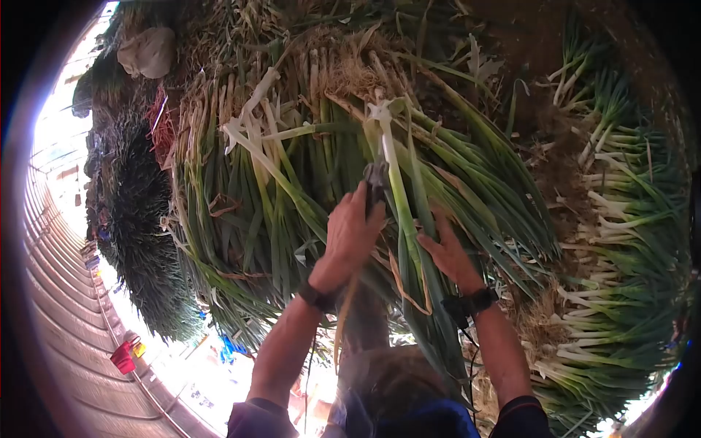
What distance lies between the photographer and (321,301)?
0.31 m

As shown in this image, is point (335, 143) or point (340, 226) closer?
point (340, 226)

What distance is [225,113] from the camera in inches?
21.14

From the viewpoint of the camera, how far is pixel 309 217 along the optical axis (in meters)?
0.61

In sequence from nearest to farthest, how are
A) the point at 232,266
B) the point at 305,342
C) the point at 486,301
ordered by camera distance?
1. the point at 305,342
2. the point at 486,301
3. the point at 232,266

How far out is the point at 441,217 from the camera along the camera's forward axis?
40.4 centimetres

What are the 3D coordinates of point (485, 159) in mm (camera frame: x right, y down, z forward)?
(365, -194, 596)

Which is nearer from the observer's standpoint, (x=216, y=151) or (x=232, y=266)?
(x=216, y=151)

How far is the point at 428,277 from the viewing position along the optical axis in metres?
0.42

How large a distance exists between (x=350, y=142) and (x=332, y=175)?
102mm

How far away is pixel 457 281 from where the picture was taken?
14.49 inches

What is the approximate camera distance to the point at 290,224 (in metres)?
0.64

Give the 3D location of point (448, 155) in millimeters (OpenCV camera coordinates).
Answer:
(217, -178, 547)

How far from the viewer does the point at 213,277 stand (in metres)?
0.68

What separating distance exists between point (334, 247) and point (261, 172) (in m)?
0.41

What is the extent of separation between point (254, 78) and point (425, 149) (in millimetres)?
609

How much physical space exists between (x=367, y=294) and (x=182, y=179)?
844 millimetres

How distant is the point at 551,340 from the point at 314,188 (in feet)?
3.44

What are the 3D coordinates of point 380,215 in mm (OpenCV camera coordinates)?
(22, -11, 356)

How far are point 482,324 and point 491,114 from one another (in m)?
0.89

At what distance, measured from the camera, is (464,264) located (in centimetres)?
37.3

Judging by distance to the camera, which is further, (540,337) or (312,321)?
(540,337)

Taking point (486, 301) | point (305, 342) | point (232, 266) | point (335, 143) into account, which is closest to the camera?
point (305, 342)
